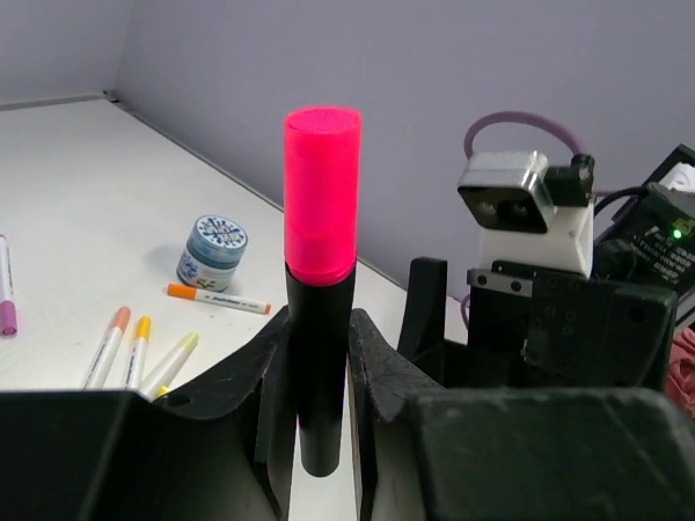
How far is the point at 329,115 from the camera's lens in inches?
3.33

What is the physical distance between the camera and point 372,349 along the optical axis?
0.103 metres

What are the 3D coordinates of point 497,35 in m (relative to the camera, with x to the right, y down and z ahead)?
(0.216, -0.325, 0.655)

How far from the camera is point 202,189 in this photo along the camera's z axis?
0.714m

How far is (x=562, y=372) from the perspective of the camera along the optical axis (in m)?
0.219

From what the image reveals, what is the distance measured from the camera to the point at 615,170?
68.5 cm

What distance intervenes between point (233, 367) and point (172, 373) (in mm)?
366

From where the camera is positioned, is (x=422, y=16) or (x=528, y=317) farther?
(x=422, y=16)

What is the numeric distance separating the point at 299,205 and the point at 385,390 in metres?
0.038

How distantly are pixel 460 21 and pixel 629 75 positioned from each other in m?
0.247

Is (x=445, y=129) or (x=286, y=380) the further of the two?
(x=445, y=129)

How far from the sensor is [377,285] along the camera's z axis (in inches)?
29.54

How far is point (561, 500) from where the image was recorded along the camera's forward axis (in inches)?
1.17

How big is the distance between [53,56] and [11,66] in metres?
0.071

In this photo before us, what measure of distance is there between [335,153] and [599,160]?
0.728 m

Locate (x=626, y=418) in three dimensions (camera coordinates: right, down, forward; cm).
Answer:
(2.0, 1.2, 3.3)

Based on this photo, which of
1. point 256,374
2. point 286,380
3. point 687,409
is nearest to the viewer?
point 256,374

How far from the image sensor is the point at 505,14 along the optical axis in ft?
2.107

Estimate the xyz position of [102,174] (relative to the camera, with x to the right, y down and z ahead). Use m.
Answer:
(-0.338, -0.119, 0.618)

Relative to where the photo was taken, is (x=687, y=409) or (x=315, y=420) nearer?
(x=315, y=420)

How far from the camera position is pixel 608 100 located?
650 millimetres

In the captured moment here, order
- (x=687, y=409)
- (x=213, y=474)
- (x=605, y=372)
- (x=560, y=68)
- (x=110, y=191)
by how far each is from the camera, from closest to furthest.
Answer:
(x=213, y=474) < (x=605, y=372) < (x=110, y=191) < (x=560, y=68) < (x=687, y=409)

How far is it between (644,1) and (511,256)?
56.8 cm
